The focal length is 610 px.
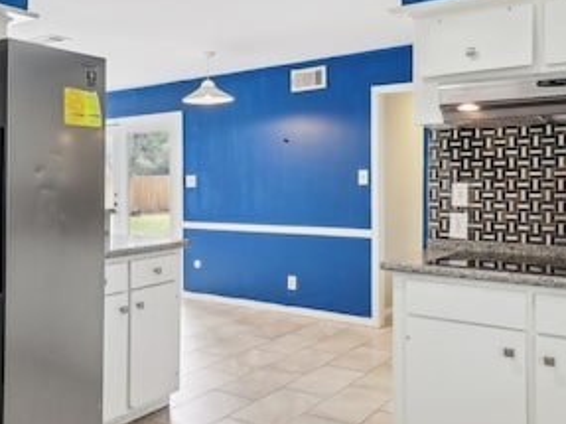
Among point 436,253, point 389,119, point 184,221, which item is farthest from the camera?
point 184,221

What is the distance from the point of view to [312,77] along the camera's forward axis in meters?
5.92

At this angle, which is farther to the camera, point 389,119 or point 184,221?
point 184,221

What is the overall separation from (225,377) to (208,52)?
2.91 metres

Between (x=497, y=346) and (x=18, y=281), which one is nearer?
(x=18, y=281)

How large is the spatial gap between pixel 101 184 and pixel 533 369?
187 centimetres

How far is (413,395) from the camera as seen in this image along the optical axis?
113 inches

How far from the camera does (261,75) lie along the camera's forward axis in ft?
20.5

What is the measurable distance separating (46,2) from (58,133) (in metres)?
2.02

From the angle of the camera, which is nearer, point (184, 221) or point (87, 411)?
point (87, 411)

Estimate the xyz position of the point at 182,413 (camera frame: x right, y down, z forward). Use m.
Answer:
(-0.59, 1.15, 3.47)

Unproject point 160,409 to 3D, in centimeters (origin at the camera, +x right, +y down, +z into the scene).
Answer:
(-73, 115, 351)

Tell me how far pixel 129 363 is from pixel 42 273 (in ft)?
3.81

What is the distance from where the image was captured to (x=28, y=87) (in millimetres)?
2111

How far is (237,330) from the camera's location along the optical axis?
5416mm

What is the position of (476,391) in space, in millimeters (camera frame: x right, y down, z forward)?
(774, 741, 2735)

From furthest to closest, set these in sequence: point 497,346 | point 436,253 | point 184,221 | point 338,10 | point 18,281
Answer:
1. point 184,221
2. point 338,10
3. point 436,253
4. point 497,346
5. point 18,281

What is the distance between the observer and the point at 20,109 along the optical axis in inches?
82.0

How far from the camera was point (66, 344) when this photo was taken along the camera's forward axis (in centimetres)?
230

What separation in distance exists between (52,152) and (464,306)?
71.7 inches

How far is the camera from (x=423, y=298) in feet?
9.31

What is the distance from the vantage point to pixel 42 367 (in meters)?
2.21

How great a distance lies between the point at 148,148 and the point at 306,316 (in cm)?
281
